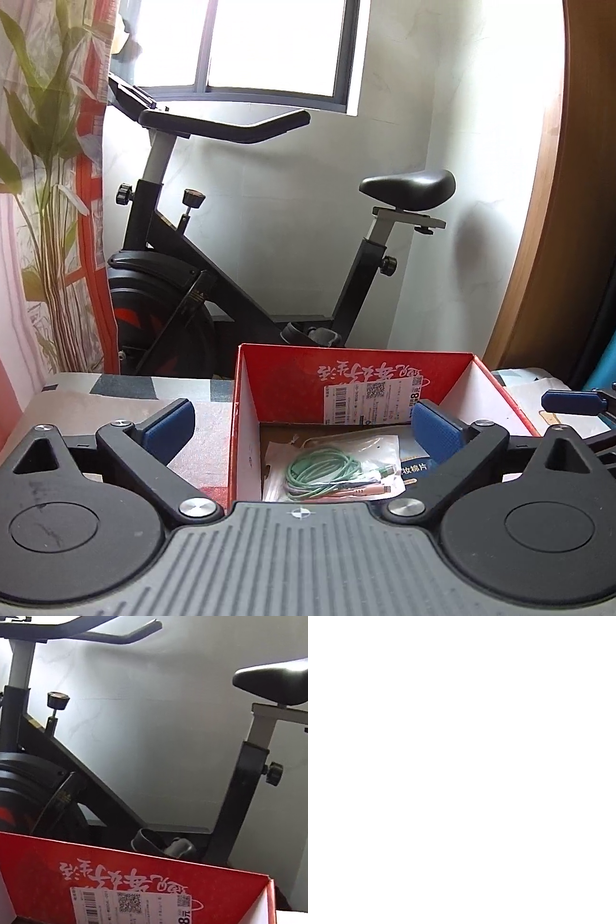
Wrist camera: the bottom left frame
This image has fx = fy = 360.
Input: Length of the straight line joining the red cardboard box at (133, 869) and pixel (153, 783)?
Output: Approx. 81cm.
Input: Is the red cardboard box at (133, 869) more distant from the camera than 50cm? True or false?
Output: False.
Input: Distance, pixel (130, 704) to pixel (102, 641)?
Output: Approx. 21cm.
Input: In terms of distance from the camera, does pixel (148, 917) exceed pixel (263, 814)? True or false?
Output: False.
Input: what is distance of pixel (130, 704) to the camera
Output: Approx. 109cm.
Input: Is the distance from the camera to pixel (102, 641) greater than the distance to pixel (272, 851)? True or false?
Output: False.
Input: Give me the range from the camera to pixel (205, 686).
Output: Approx. 104cm.
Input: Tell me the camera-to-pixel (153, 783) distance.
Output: Approx. 115cm.
